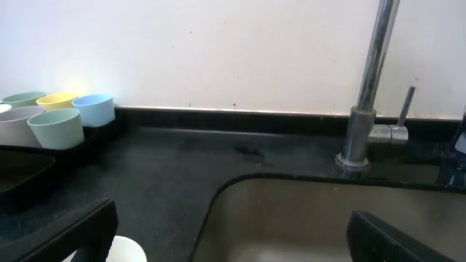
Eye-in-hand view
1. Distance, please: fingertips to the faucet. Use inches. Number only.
13.4
